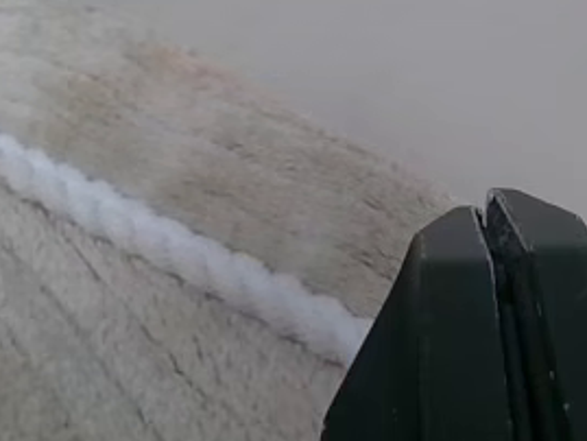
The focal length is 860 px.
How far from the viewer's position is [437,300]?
0.232 feet

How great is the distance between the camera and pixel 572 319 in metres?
0.067

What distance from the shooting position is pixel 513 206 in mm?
84

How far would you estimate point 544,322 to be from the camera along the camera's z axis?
6.7 cm

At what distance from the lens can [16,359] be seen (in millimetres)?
135

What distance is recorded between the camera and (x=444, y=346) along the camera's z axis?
0.218ft

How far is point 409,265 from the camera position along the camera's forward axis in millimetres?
77

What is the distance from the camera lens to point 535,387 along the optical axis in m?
0.064

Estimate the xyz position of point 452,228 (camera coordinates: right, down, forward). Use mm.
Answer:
(16, 1, 83)

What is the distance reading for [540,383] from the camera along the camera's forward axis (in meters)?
0.064
